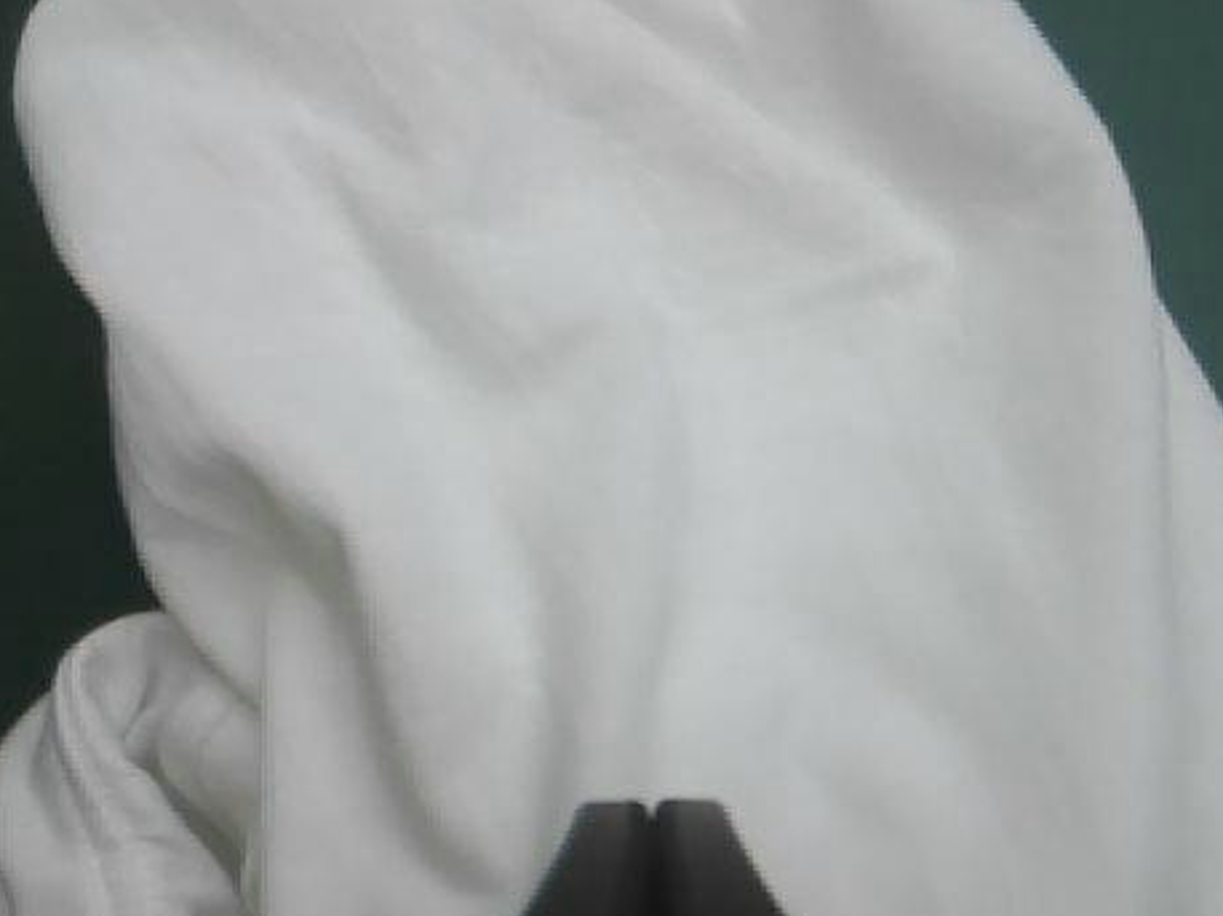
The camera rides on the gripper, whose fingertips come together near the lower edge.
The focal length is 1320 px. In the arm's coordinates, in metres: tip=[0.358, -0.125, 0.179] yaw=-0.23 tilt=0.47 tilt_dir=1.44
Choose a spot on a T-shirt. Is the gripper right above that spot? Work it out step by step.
T-shirt: pixel (684, 428)
Where the gripper would land: (690, 803)
Error right in the image: about 0.001 m
Error up in the image: about 0.058 m
Image right, in the arm's axes = (cos(yaw), sin(yaw)) = (cos(-0.23), sin(-0.23)) = (0.974, -0.228)
Image up, in the arm's axes = (-sin(yaw), cos(yaw)) = (0.228, 0.974)
Move = error right * image right + error up * image up = 0.001 * (0.974, -0.228) + 0.058 * (0.228, 0.974) = (0.014, 0.056) m
Goal = tip + move = (0.358, -0.125) + (0.014, 0.056) = (0.372, -0.069) m
Distance to move = sqrt(0.014^2 + 0.056^2) = 0.058 m
Lined up (within 0.02 m)? 0.058 >= 0.02, so no
